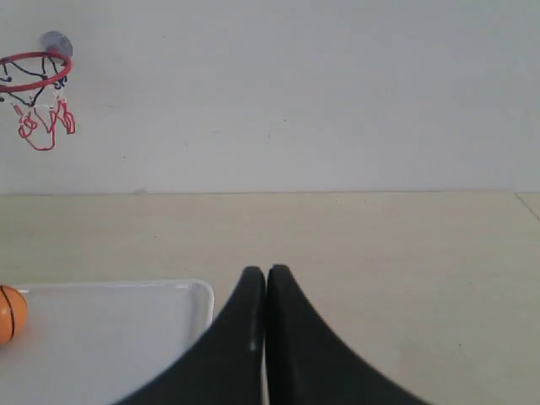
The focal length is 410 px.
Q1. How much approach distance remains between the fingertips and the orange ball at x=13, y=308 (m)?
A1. 0.250m.

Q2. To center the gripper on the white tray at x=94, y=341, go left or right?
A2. Left.

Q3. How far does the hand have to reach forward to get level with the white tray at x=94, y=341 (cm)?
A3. 24.5cm.

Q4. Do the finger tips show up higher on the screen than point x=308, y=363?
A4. Yes.

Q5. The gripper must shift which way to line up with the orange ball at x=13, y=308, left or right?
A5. Left.

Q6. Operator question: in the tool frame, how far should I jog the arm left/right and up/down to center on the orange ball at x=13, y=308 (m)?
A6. Left: 0.250m and down: 0.188m.

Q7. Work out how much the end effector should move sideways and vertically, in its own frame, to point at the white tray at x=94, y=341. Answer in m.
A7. Left: 0.173m and down: 0.226m.

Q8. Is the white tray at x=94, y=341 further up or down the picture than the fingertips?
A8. Down.

